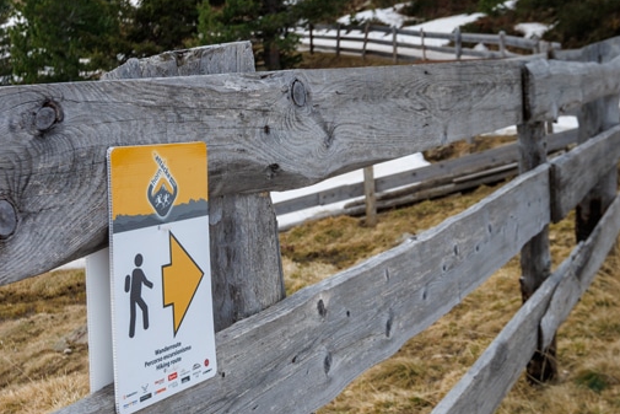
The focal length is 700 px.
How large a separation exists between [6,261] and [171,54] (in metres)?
0.76

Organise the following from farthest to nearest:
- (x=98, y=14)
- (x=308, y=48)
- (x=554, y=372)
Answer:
(x=308, y=48) > (x=98, y=14) > (x=554, y=372)

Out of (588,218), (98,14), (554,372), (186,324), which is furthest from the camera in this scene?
(98,14)

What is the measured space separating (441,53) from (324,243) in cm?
1803

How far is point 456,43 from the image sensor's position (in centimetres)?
2540

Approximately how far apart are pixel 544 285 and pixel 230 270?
8.80 ft

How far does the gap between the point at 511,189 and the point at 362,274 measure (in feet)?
5.09

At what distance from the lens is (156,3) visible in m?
22.9

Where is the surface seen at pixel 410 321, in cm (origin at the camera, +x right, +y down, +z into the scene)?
(37, 42, 254)

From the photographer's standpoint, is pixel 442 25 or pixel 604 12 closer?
pixel 604 12

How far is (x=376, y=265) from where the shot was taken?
7.55 ft

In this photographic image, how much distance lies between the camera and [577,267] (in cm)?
455

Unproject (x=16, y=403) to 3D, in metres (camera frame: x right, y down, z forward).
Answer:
(-2.72, 1.84, 6.78)

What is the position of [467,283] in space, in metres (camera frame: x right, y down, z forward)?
(0.69, 0.33, 3.03)

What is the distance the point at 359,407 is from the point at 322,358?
2618mm

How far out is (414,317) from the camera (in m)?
2.56

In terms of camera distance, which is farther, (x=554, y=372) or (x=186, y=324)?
(x=554, y=372)

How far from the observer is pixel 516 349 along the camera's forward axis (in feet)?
11.5

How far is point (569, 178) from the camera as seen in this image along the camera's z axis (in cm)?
425

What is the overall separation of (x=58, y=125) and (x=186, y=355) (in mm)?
543

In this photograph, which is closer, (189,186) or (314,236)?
(189,186)

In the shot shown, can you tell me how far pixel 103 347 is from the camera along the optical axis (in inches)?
55.3

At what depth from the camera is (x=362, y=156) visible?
2.26 metres
